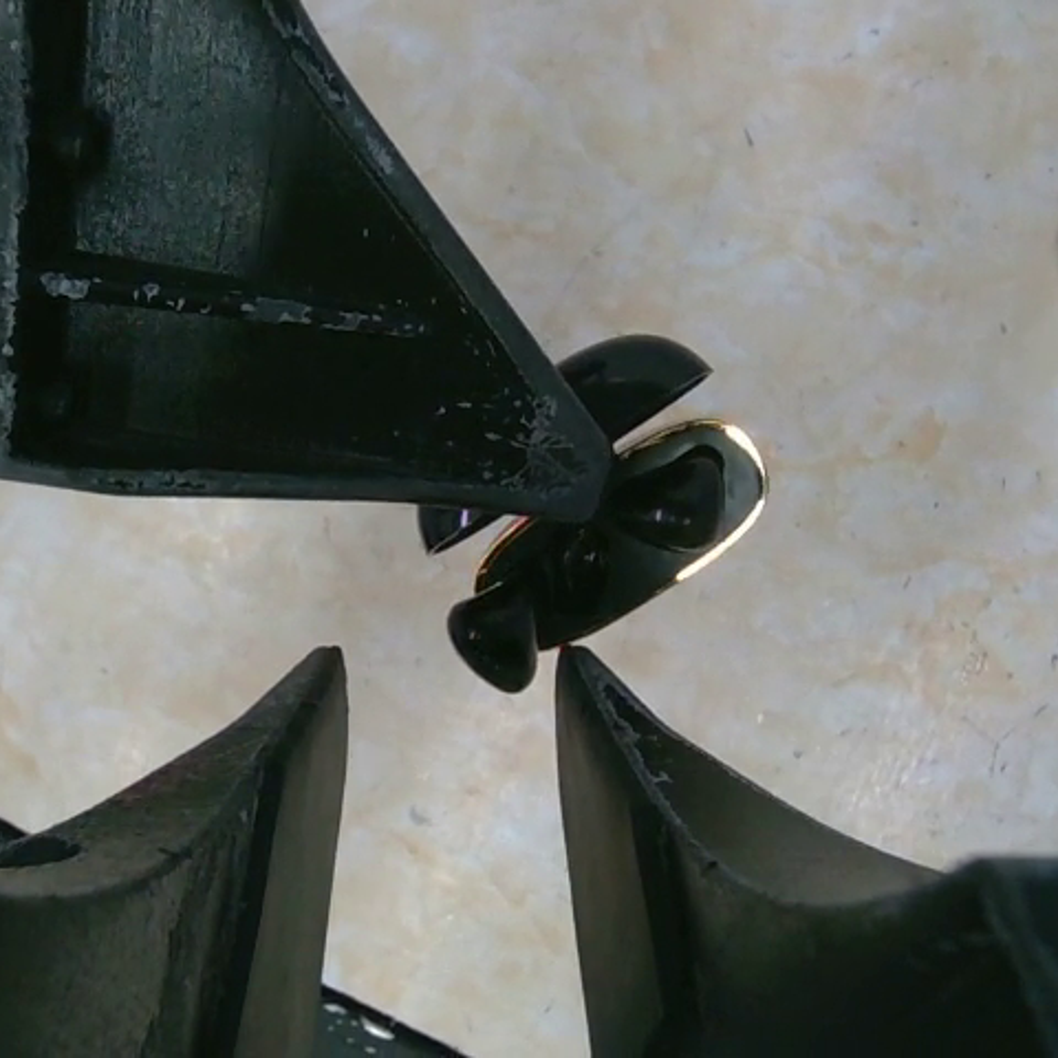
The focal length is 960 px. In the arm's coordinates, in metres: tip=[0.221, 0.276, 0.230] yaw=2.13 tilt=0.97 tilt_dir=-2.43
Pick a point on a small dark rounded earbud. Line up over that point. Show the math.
Small dark rounded earbud: pixel (492, 618)
Spot straight below the gripper: (457, 665)
Gap right in the image ≈ 0.005 m
Gap up in the image ≈ 0.008 m
Image right, in the arm's axes = (cos(yaw), sin(yaw)) = (cos(2.13), sin(2.13)) = (-0.531, 0.848)
Image up, in the arm's axes = (-sin(yaw), cos(yaw)) = (-0.848, -0.531)
Move = gap right * image right + gap up * image up = 0.005 * (-0.531, 0.848) + 0.008 * (-0.848, -0.531) = (-0.009, 0.000) m
New position = tip + move = (0.221, 0.276) + (-0.009, 0.000) = (0.212, 0.276) m
Distance to move = sqrt((-0.009)^2 + 0.000^2) = 0.009 m
Lined up already (within 0.02 m)? 0.009 < 0.02, so yes
